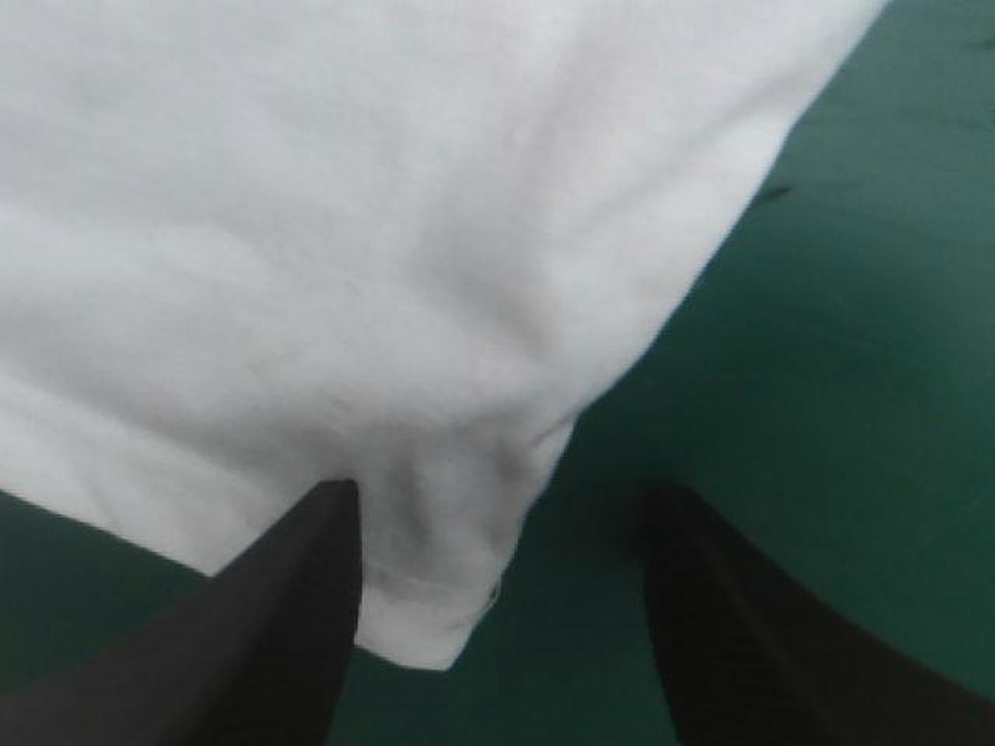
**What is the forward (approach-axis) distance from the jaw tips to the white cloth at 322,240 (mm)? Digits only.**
9

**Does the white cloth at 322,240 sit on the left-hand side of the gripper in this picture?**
yes

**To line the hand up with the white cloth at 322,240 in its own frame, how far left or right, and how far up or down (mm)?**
left: 27, up: 46

